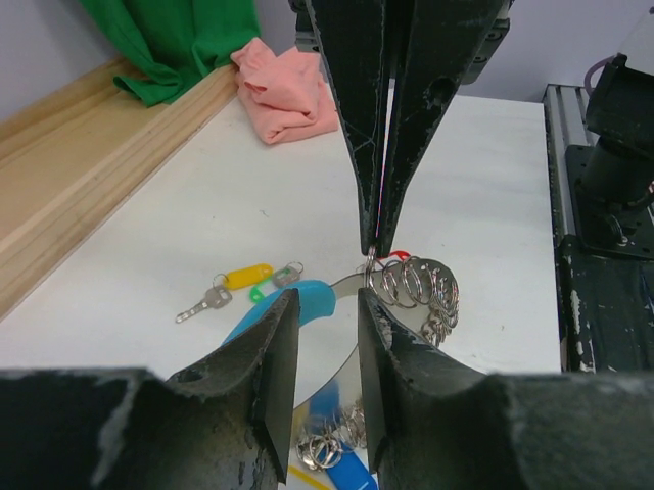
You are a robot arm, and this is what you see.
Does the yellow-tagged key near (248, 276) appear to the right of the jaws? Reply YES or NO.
NO.
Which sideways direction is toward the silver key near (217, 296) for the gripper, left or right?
Left.
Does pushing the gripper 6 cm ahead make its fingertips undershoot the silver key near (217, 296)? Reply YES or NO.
YES.
